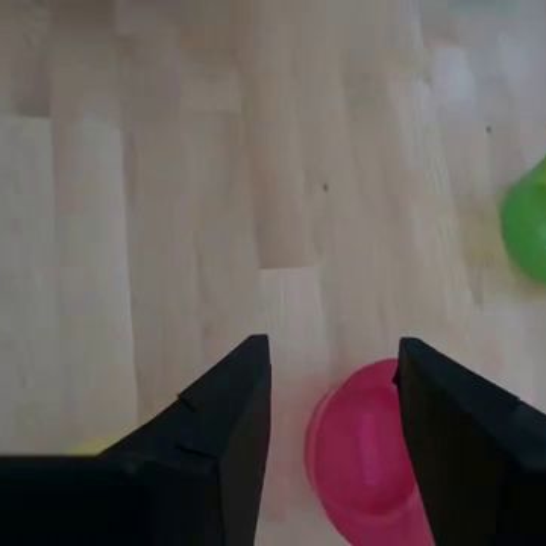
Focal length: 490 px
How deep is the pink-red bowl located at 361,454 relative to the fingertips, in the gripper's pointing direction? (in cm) about 17.9 cm
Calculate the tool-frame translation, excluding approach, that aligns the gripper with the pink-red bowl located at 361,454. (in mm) right 46 mm, down 180 mm
